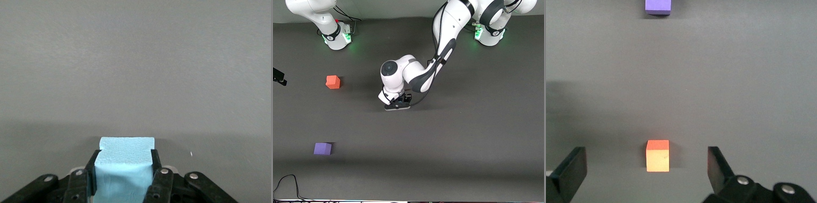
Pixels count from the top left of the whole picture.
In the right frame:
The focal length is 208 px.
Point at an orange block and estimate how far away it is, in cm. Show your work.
Location: (658, 155)
Opposite edges: (657, 140), (657, 172)
Size in the image = 172 − 140 = 32 px
Physical size ≈ 8.4 cm
Depth = focal length × physical size / size in the image = 208 × 8.4 / 32 = 54.6 cm
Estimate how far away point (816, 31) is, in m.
0.539
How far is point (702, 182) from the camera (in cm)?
61.3
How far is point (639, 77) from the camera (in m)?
0.579
